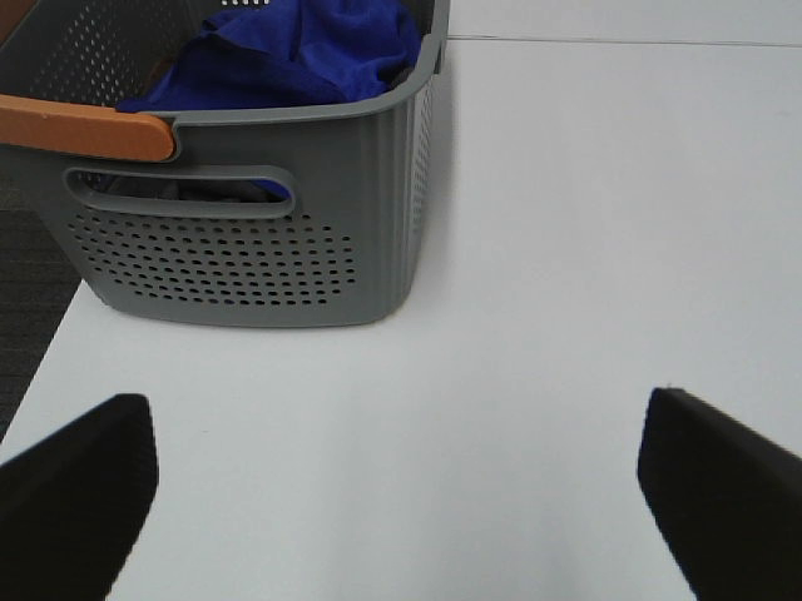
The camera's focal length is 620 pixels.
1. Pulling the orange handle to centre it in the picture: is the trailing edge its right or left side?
left
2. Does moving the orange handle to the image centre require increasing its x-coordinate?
yes
